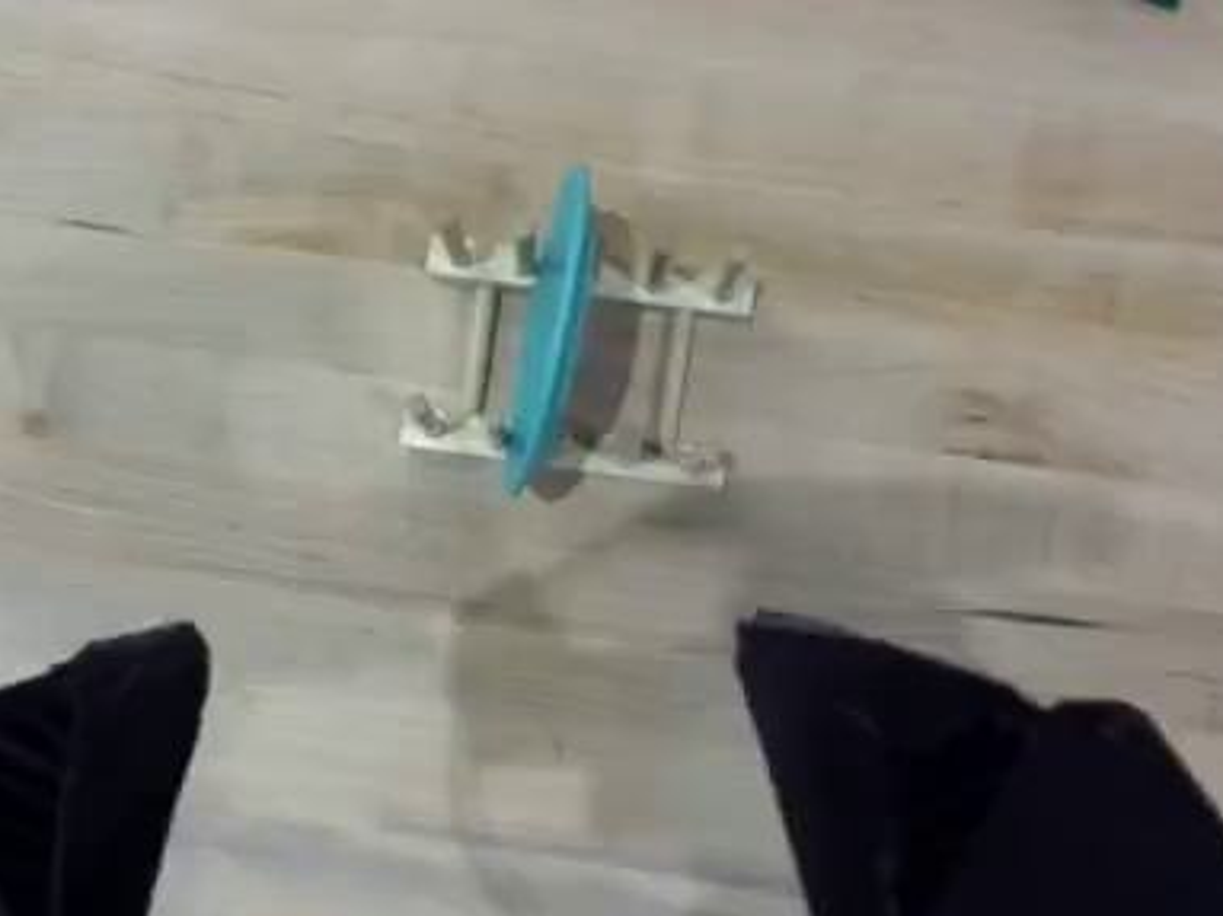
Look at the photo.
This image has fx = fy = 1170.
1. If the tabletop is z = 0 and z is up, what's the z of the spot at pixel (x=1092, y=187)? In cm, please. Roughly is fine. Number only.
0
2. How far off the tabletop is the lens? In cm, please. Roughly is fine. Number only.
47
